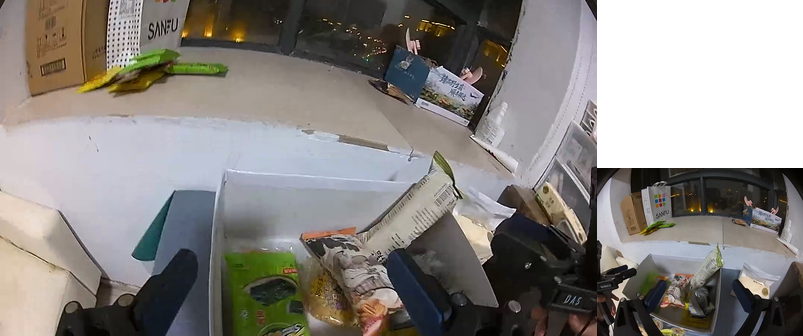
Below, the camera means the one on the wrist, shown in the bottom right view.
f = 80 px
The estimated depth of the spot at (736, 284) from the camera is 9.2 centimetres.
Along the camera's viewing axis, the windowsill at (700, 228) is 42.3 centimetres out.
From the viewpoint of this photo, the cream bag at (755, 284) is 19.1 centimetres away.
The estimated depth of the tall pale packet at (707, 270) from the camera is 20.0 centimetres.
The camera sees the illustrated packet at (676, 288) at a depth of 21.7 centimetres.
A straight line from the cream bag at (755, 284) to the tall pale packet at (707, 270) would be 16.4 centimetres long.
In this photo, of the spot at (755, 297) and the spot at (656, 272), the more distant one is the spot at (656, 272).
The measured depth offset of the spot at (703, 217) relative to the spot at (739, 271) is 30.4 centimetres.
